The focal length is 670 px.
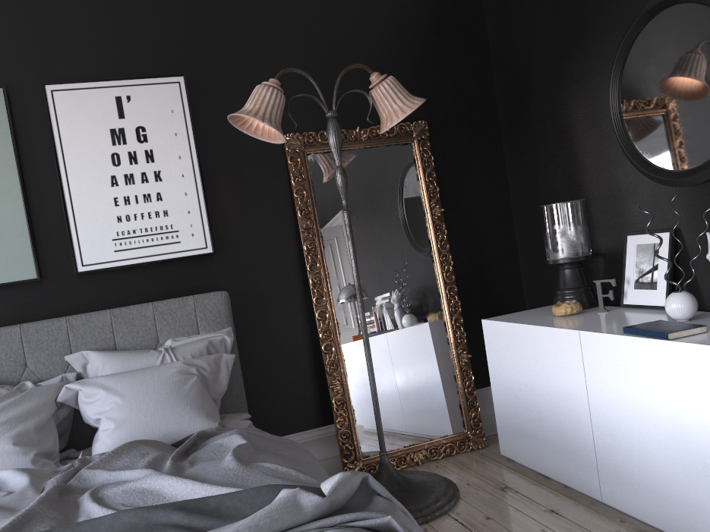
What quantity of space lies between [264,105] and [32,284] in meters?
1.66

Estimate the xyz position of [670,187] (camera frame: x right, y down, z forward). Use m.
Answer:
(1.58, -0.39, 3.39)

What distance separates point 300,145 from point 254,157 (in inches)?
11.5

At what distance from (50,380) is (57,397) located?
23 centimetres

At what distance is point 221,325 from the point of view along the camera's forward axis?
3.93 m

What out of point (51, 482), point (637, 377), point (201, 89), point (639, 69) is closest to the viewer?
point (51, 482)

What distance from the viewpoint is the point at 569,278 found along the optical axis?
153 inches

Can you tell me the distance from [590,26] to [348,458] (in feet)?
9.41

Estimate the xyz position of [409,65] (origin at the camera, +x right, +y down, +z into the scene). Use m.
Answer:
(0.36, -1.33, 4.52)

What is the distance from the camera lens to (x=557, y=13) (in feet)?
13.1

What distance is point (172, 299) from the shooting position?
388 cm

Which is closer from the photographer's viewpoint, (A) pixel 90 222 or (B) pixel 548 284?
(A) pixel 90 222

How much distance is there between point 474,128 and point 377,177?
2.72ft

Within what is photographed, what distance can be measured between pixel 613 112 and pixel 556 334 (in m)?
1.24

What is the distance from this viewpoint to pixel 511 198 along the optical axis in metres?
4.75

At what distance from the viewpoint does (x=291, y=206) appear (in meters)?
4.25

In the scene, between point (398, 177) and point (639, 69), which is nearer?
point (639, 69)

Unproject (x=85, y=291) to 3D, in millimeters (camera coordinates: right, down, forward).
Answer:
(-1543, 148, 3848)

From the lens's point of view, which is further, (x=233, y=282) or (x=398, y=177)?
(x=398, y=177)

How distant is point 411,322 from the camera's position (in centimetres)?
435

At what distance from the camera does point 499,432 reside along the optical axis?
407cm

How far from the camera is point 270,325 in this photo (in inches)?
165

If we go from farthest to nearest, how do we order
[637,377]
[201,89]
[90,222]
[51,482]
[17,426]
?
1. [201,89]
2. [90,222]
3. [17,426]
4. [637,377]
5. [51,482]
